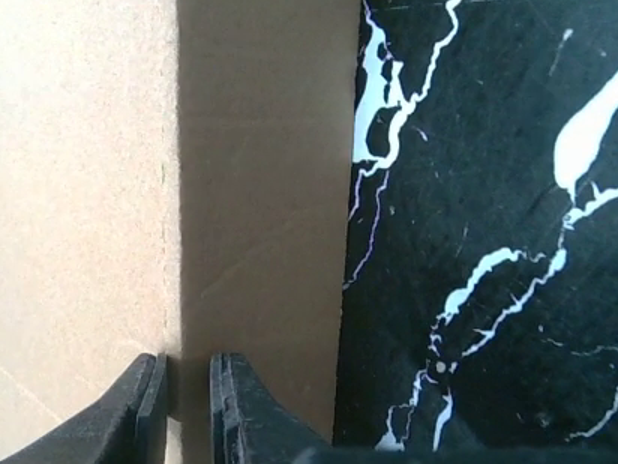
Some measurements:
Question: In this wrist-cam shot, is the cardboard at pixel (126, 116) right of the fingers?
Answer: no

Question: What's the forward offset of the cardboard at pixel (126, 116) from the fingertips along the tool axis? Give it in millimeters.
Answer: 48

